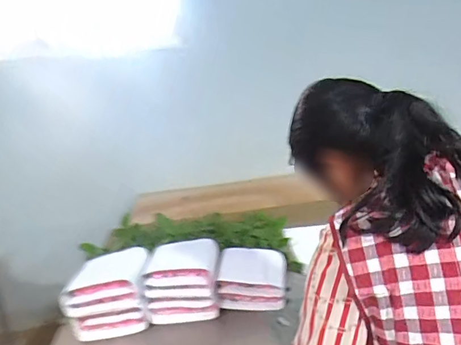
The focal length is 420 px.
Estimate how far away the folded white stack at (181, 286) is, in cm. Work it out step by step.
Edge pixels: (182, 241), (182, 322)
Physical span ≈ 22.8 cm
Span in pixels = 322 − 241 = 81 px
Depth = focal length × physical span / span in pixels = 420 × 22.8 / 81 = 118.2 cm
